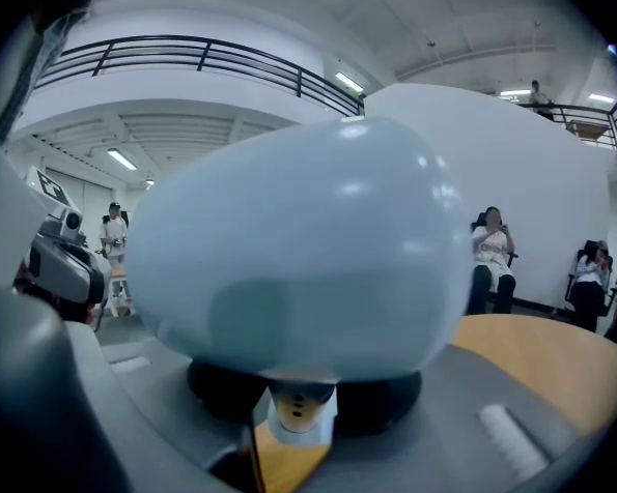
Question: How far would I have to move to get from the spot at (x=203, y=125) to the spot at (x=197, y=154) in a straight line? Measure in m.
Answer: Best guess: 1.02 m.

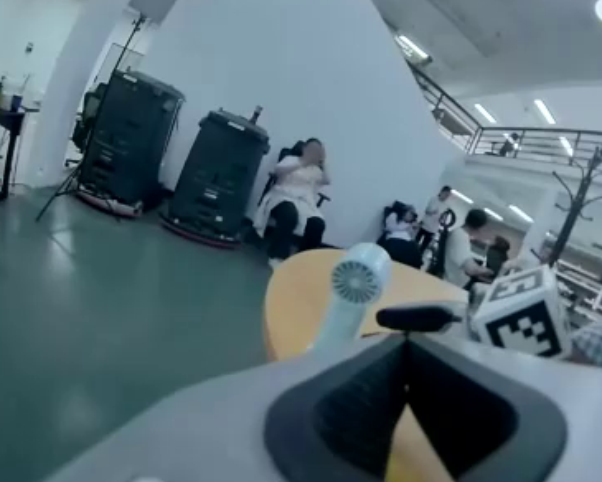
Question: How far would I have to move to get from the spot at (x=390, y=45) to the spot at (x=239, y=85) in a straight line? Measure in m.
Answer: Best guess: 1.68 m.

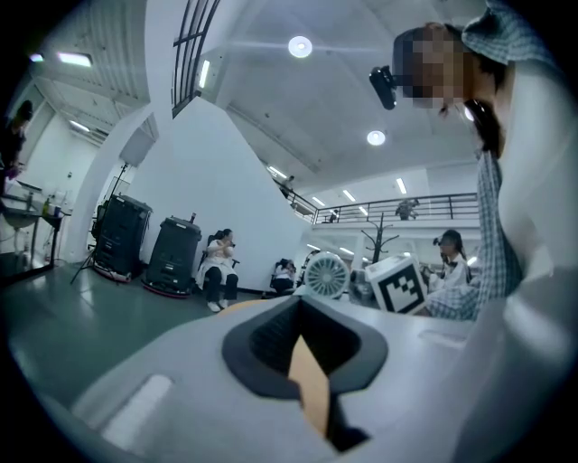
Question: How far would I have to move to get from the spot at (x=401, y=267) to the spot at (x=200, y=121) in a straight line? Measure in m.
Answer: Best guess: 3.17 m.

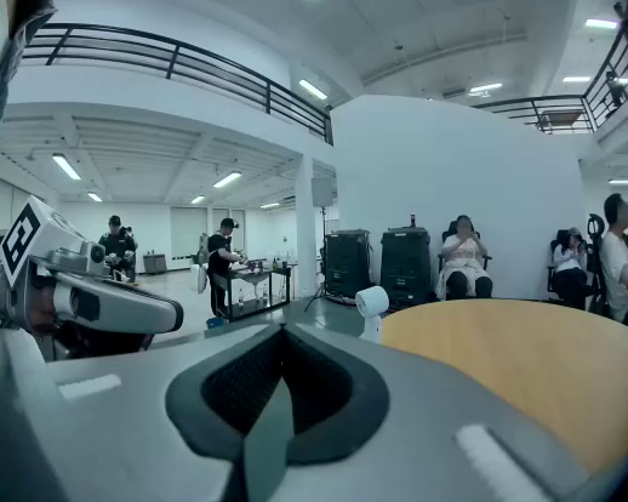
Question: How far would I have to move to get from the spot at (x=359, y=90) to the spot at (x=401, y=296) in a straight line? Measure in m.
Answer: Best guess: 4.76 m.

